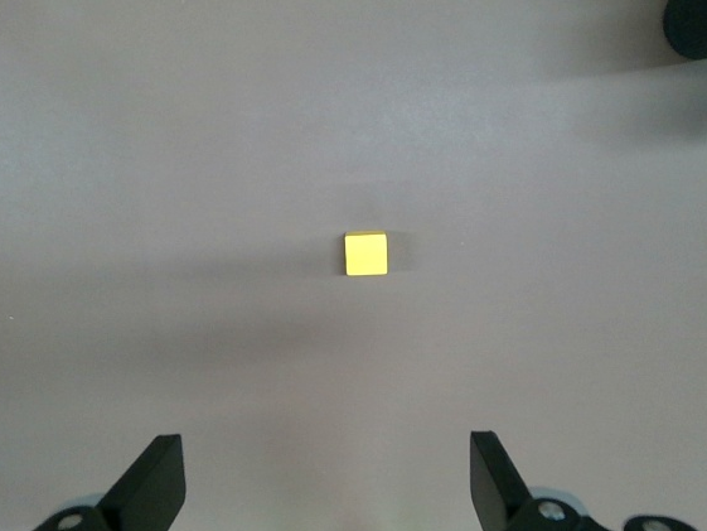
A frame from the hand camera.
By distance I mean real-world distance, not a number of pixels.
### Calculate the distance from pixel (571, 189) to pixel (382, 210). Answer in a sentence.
A straight line from pixel (571, 189) to pixel (382, 210) would be 0.248 meters long.

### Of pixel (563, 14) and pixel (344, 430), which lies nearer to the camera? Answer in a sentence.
Comparing pixel (563, 14) and pixel (344, 430), the smaller distance from the camera belongs to pixel (563, 14).

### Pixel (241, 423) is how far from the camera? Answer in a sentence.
The camera's distance to pixel (241, 423) comes out to 0.699 meters.

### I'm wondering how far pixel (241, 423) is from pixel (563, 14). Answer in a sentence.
The real-world distance between pixel (563, 14) and pixel (241, 423) is approximately 0.689 meters.

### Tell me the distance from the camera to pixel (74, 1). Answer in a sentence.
Looking through the camera, pixel (74, 1) is about 0.599 meters away.

